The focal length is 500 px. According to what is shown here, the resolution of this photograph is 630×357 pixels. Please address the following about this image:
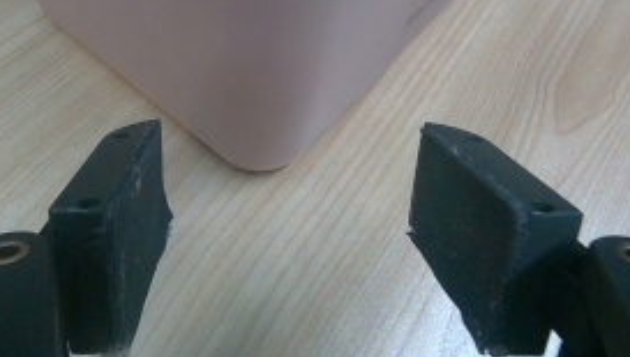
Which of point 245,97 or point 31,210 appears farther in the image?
point 31,210

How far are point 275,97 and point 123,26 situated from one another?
0.205ft

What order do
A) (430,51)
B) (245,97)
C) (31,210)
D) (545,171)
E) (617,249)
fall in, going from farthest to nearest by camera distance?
1. (430,51)
2. (545,171)
3. (31,210)
4. (245,97)
5. (617,249)

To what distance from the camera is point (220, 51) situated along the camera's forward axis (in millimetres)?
136

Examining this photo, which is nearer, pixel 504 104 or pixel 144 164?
pixel 144 164

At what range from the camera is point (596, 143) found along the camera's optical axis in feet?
0.722

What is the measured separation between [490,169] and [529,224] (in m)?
0.014

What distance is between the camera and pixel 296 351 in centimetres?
16.5

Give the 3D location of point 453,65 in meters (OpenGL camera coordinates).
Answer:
(0.060, 0.051, -0.230)

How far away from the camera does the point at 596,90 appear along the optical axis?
234 millimetres

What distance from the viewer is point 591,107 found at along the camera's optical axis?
229 mm

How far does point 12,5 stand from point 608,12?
0.286m

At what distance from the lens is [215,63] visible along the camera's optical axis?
0.466 ft

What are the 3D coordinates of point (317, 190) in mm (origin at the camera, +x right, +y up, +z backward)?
(0, -4, -192)

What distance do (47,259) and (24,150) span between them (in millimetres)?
143

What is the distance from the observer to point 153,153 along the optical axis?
9.5 cm

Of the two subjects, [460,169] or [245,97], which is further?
[245,97]

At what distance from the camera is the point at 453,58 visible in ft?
0.762

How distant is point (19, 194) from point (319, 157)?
115 millimetres

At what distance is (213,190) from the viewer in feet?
0.610

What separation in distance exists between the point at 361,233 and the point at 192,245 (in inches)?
2.39

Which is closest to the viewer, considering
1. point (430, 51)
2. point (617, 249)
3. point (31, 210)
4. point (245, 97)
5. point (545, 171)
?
point (617, 249)

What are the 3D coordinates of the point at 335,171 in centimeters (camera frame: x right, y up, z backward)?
(0.7, 0.3, -19.7)
